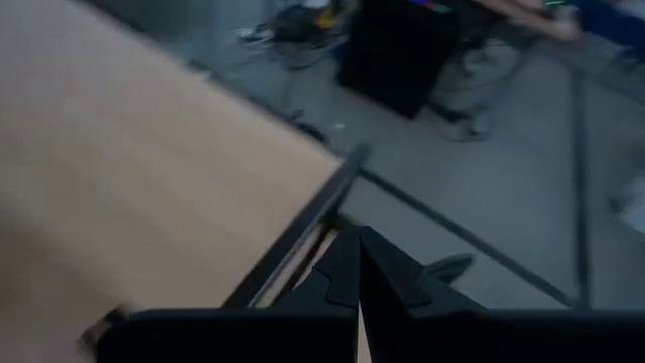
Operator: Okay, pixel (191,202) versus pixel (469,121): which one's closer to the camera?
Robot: Pixel (191,202).
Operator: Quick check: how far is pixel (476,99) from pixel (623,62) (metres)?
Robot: Approx. 2.48 m.
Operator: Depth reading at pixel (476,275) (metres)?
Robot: Approx. 1.45 m.
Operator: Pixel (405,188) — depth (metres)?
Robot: Approx. 1.70 m.
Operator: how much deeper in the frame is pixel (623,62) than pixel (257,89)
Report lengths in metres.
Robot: Approx. 1.72 m.
